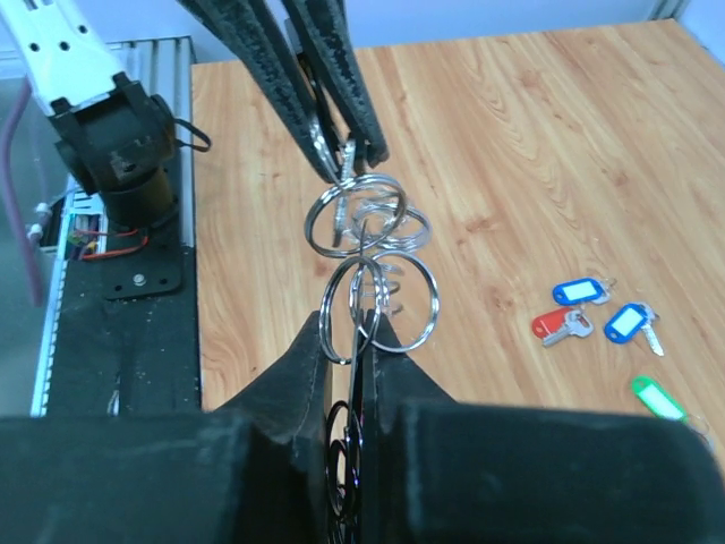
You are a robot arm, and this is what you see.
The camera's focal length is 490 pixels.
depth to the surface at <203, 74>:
61.4 centimetres.
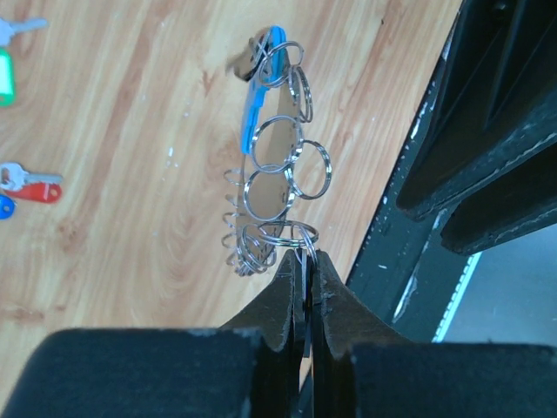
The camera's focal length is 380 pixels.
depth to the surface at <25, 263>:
37.2 centimetres.
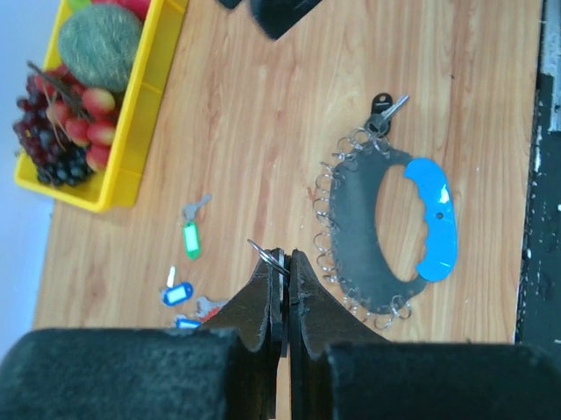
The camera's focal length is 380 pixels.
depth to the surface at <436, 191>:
35.1 centimetres.
